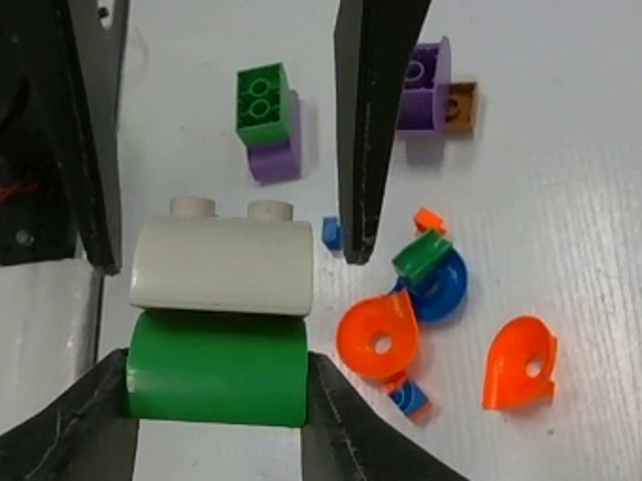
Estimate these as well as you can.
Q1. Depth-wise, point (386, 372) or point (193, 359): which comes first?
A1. Point (193, 359).

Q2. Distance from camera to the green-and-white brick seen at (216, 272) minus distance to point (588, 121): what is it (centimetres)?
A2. -33.2cm.

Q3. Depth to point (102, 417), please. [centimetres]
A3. 10.7cm.

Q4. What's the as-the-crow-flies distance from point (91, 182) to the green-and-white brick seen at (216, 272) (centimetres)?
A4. 3.9cm.

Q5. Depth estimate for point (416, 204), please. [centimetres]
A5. 46.7cm.

